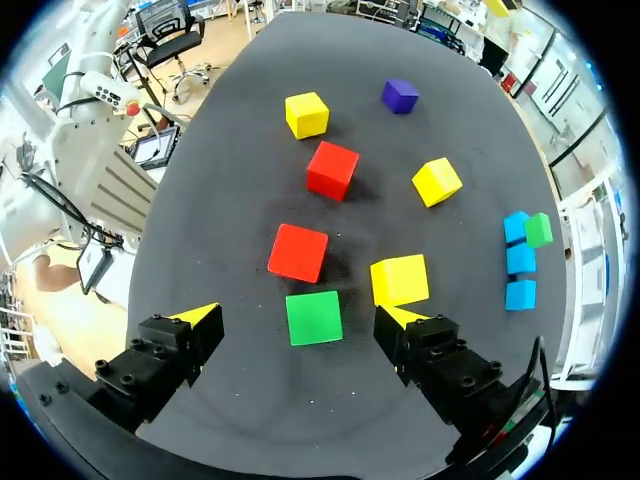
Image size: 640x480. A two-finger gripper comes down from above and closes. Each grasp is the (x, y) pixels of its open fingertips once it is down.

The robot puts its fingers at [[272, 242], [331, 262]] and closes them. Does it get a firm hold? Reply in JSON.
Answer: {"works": true}

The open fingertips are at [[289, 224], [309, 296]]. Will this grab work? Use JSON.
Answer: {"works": false, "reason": "blocked"}

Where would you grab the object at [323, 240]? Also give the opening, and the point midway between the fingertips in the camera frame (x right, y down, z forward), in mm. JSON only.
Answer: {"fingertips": [[263, 249], [335, 268]], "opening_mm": 52, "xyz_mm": [-5, 18, 143]}

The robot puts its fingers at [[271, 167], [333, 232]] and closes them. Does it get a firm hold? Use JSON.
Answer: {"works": false, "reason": "slips"}

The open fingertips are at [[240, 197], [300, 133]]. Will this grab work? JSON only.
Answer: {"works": false, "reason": "misses"}

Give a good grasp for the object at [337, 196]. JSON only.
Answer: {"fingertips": [[300, 166], [361, 190]]}

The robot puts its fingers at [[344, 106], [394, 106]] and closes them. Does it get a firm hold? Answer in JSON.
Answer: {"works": false, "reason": "finger_hits_object"}

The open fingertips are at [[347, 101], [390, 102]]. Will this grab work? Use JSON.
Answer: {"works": false, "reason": "finger_hits_object"}

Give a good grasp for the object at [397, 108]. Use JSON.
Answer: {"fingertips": [[380, 104], [421, 106]]}

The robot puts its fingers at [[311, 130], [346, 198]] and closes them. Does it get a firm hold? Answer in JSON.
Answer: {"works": false, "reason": "finger_hits_object"}

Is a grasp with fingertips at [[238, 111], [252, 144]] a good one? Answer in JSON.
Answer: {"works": false, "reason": "misses"}

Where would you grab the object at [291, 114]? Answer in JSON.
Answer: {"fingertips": [[279, 129], [330, 115]]}

